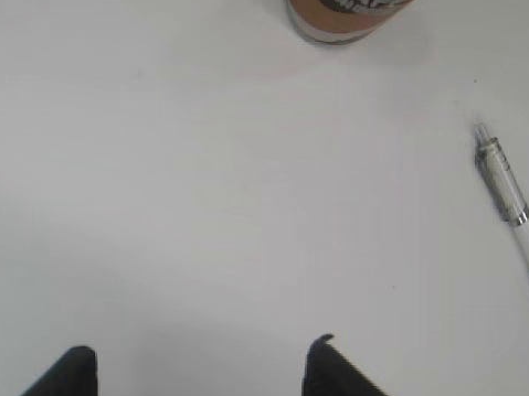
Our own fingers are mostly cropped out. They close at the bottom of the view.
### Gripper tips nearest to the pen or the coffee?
coffee

